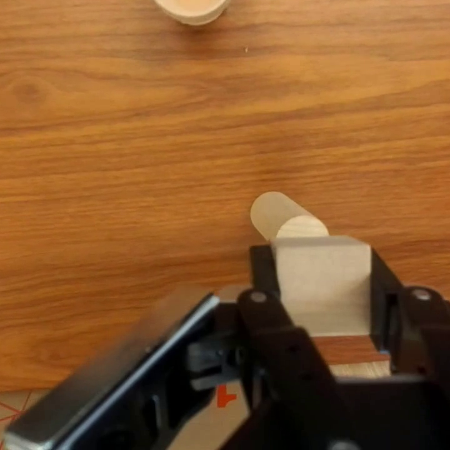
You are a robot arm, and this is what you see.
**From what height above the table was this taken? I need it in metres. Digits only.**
0.325

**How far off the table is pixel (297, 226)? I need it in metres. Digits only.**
0.077

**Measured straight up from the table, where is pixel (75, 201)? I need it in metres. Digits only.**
0.000

